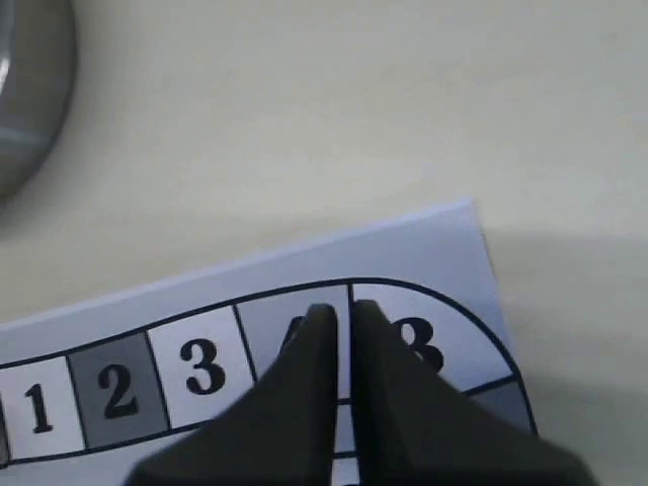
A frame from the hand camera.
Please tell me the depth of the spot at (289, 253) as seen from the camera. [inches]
7.9
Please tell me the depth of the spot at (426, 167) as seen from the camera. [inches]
7.3
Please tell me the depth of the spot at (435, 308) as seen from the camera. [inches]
7.2
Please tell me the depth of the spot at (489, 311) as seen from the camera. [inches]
7.0
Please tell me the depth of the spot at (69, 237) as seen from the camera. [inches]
9.3
